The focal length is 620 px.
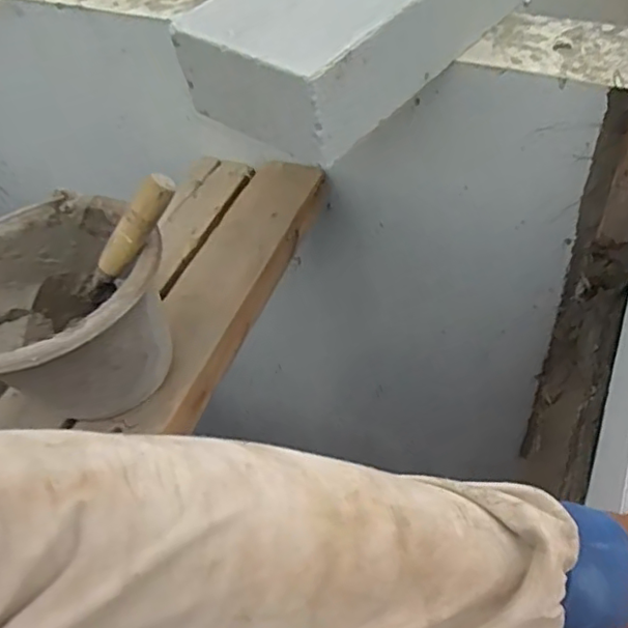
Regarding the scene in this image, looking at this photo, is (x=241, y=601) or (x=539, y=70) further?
(x=539, y=70)

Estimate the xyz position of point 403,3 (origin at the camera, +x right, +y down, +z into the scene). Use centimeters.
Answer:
(9.7, -30.4, 67.0)

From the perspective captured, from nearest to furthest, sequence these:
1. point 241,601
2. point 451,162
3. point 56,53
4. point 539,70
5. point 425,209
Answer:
point 241,601, point 539,70, point 451,162, point 425,209, point 56,53

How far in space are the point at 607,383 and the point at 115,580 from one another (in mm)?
629

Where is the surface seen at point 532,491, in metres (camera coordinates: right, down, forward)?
(0.102, 0.083, 0.267)

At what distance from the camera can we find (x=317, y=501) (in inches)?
8.65

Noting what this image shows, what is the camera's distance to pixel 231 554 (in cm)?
20.0

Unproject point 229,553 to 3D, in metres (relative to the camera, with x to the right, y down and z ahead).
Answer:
(-0.027, 0.081, 0.200)

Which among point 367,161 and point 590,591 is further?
point 367,161

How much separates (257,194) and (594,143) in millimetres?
473

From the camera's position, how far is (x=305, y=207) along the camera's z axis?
0.944 meters

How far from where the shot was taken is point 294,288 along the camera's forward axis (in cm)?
114.1

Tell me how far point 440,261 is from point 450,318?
124mm

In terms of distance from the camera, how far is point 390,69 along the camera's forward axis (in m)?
0.679

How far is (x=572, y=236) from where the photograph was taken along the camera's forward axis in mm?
866

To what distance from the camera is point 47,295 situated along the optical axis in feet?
2.327

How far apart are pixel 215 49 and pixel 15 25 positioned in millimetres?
535

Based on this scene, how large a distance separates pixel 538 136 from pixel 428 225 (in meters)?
0.249

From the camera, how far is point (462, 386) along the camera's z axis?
1121 mm

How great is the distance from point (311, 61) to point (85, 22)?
19.73 inches

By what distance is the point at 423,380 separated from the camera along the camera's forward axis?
3.771 feet

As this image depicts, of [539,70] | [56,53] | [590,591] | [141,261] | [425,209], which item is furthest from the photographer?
[56,53]

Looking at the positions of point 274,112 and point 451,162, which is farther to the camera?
point 451,162
